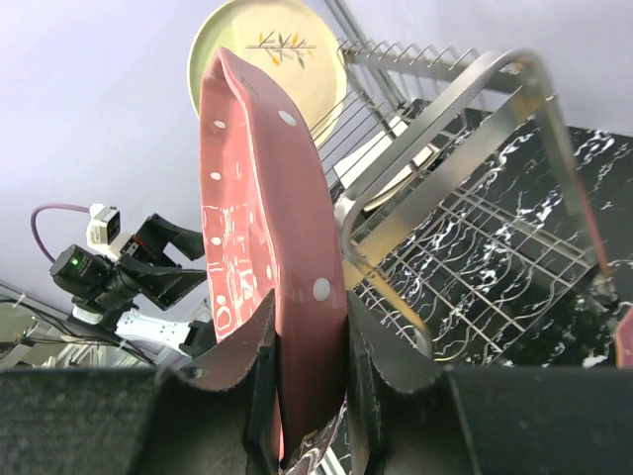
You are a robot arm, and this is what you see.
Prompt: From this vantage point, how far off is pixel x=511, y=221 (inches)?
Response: It's about 26.2 in away.

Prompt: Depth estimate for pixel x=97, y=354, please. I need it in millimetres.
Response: Approximately 1354 mm.

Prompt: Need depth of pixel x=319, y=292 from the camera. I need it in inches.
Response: Somewhere near 4.2 in.

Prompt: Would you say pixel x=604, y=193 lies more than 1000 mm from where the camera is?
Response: No

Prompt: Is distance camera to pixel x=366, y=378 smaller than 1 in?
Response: No

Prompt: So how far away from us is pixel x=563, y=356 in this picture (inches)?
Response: The depth is 19.9 in.

